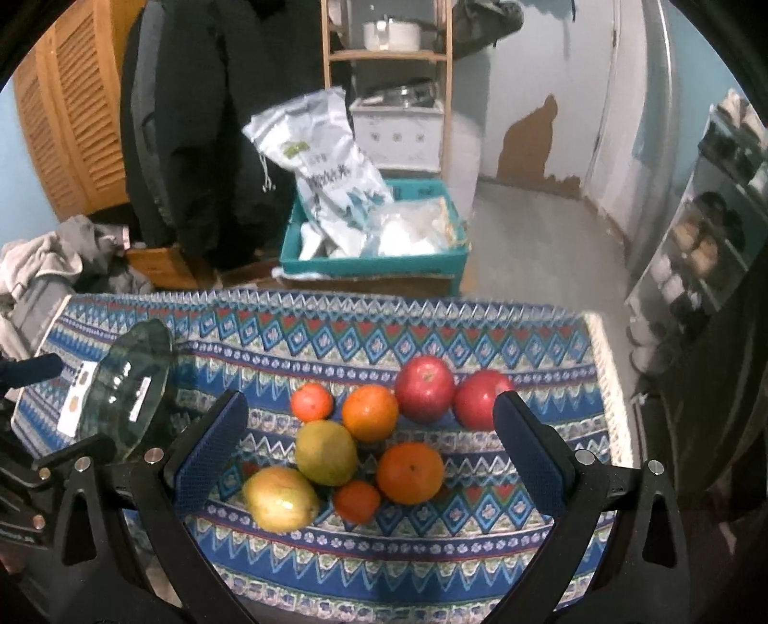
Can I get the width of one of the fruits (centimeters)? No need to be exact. About 6 centimeters.
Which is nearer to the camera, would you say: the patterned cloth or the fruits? The fruits.
